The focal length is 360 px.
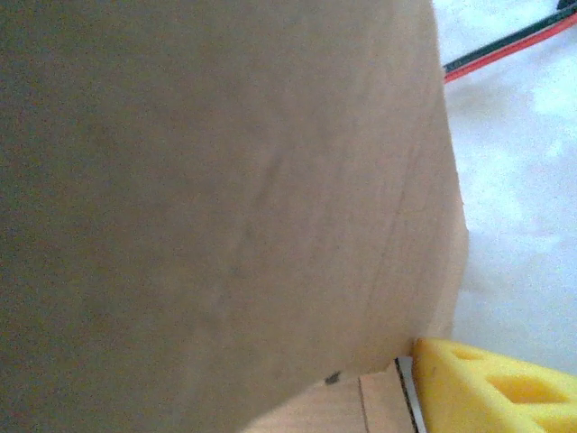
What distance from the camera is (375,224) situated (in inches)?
2.78

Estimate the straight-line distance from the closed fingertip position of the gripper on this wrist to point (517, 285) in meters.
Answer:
0.084

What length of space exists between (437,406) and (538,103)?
0.120 m

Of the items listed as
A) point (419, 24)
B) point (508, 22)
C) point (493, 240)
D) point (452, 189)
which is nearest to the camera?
point (419, 24)

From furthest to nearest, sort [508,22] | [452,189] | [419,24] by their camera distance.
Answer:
[508,22] → [452,189] → [419,24]

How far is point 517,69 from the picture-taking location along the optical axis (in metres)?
0.143

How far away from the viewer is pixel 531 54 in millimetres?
142

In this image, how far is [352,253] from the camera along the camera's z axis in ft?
0.219

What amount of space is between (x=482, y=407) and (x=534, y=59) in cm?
14.1

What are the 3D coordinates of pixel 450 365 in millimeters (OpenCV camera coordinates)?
(35, 31, 76)

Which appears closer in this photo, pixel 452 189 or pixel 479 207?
pixel 452 189

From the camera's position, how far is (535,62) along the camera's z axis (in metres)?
0.141

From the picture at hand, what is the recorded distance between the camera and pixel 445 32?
0.164 m

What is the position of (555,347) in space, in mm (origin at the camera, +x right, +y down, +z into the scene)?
(85, 40, 111)

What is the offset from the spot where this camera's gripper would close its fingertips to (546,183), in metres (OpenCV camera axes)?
(0.092, -0.049, 0.033)

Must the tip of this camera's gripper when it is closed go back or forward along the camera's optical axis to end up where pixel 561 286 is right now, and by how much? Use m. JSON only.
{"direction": "forward", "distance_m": 0.022}

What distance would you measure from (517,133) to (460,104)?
2.6 cm

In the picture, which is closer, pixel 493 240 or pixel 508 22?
pixel 493 240

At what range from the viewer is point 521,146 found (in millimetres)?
134

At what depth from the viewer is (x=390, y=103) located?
65mm

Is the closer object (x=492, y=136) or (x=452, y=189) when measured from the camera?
(x=452, y=189)

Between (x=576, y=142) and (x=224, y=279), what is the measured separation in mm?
140

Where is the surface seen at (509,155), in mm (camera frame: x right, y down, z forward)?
(85, -25, 135)

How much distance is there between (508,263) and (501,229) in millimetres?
13

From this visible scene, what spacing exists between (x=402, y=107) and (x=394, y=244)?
0.029 meters

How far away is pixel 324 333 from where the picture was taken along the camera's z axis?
67 millimetres
